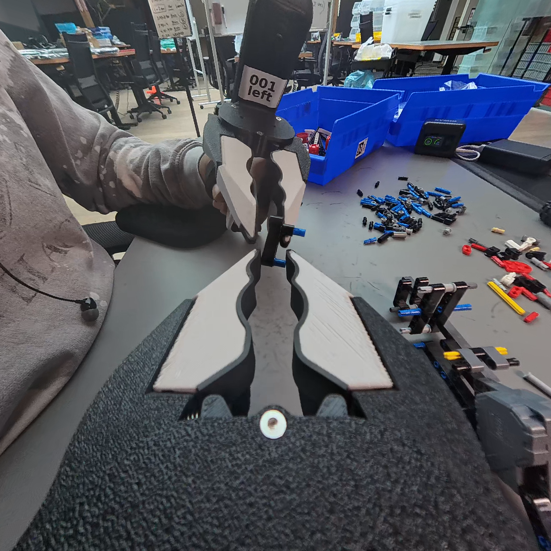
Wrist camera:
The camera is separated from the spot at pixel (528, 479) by 11.8 cm.
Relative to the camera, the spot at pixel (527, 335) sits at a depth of 20.2 cm.
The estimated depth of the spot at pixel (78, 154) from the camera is 30.6 cm.
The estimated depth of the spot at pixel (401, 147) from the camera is 54.0 cm.
